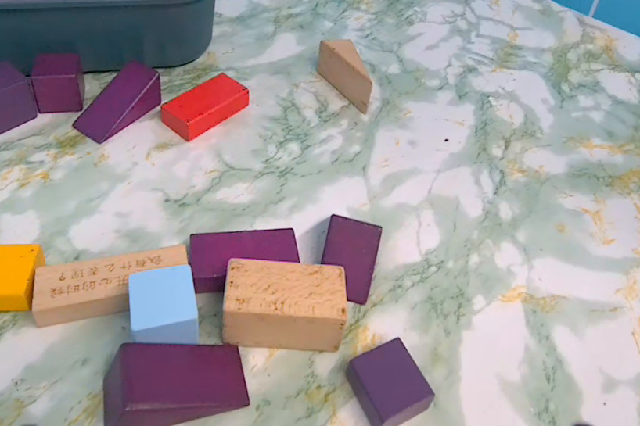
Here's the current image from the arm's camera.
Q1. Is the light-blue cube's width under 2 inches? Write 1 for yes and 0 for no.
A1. 1

